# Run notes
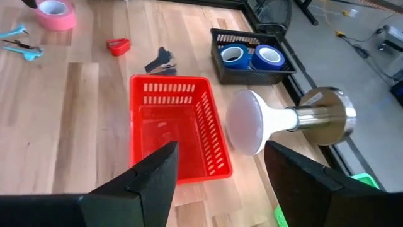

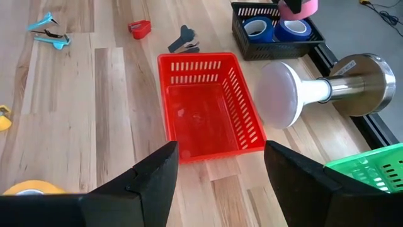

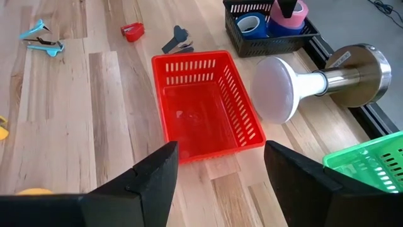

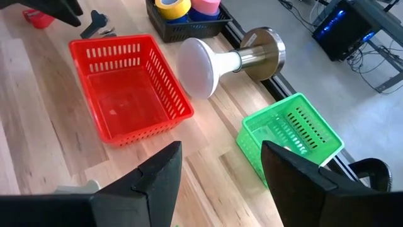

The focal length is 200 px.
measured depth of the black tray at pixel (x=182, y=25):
370 millimeters
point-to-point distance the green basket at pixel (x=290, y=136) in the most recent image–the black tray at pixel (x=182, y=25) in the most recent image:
281 millimeters
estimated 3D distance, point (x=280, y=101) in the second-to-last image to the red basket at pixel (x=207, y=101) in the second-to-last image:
108 millimeters
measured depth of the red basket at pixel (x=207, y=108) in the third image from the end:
315 millimeters
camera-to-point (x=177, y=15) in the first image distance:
487 millimeters
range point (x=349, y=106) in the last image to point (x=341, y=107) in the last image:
118 millimeters
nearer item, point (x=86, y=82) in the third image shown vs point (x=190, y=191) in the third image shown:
point (x=190, y=191) in the third image shown
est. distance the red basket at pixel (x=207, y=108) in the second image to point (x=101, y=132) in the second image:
152 millimeters
